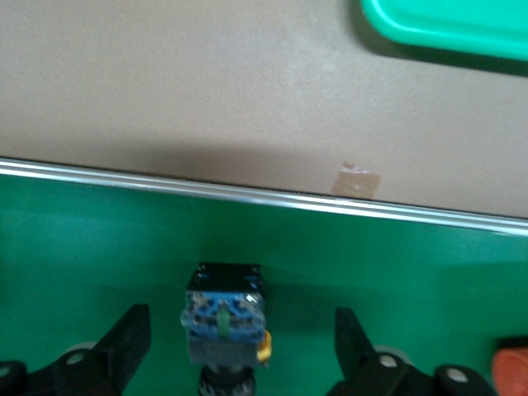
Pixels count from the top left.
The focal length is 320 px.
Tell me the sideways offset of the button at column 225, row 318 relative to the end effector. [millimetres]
11 mm left
